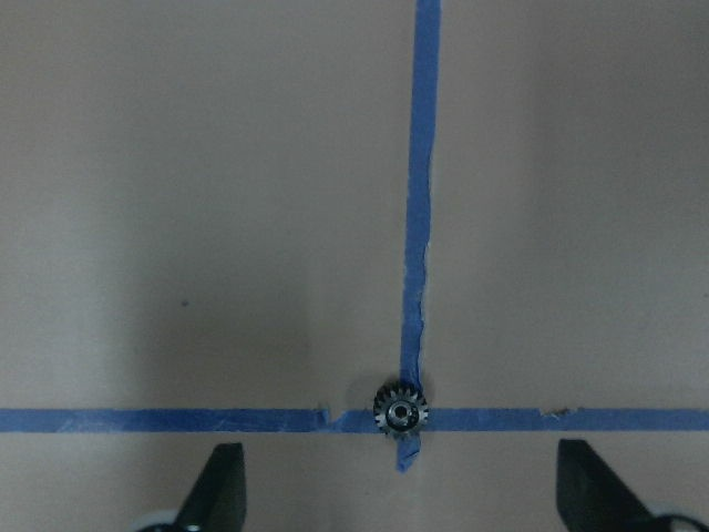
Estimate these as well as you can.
Input: how much distance between gripper fingers and the bearing gear at pixel <400, 403>
Output: around 4.6 centimetres
